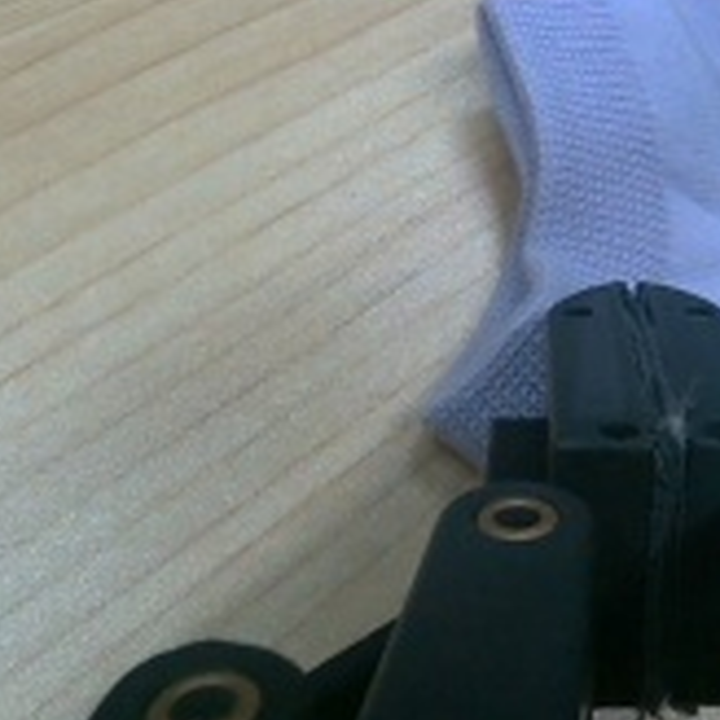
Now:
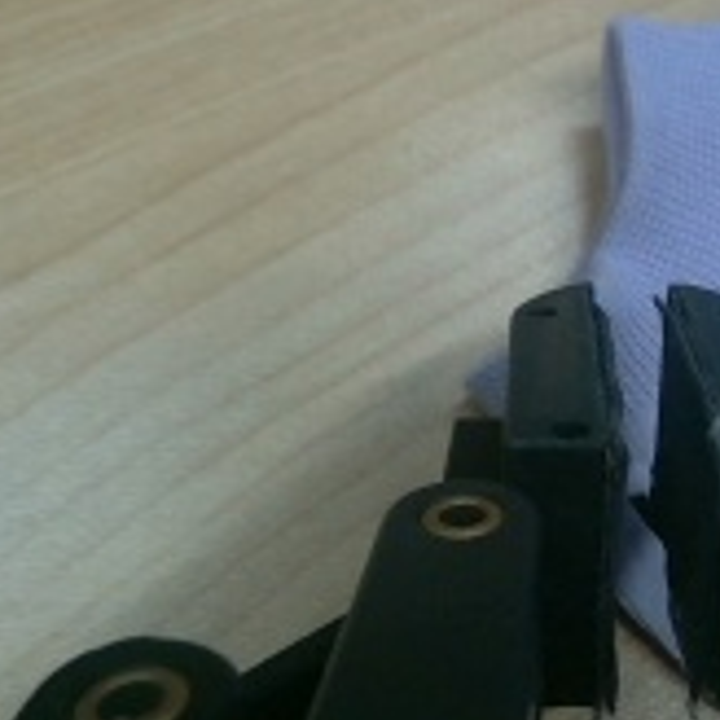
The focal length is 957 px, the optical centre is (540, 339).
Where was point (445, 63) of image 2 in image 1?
[11, 91]
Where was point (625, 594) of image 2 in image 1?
out of view
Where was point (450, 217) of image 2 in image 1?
out of view
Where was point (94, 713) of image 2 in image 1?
on the gripper
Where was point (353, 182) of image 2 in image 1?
out of view
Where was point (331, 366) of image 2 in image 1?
out of view
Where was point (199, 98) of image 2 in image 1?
out of view
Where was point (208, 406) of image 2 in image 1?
out of view
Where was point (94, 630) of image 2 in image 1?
out of view
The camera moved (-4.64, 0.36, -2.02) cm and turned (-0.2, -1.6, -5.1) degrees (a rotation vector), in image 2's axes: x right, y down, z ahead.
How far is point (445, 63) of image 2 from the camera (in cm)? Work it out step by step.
In image 1: (11, 91)
Lens distortion: small
With the camera's turn undone = (11, 91) rotated by (0.2, 1.6, 5.1) degrees = (69, 47)
Parallax in x = 69 − 445 = -376 px
Pixels from centre = 69 − 540 = -471 px
Depth = (focal length × move right − pixels from centre × move ahead) / parallax = (957 × (-4.64) − (-471) × (-2.02)) / (-376) = (-4440.48 − 951.42) / (-376) = -5391.9 / (-376) = 14.3 cm
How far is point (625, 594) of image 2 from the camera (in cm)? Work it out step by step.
In image 1: out of view, so can't triangulate
Depth by eye ≈ 9.7 cm
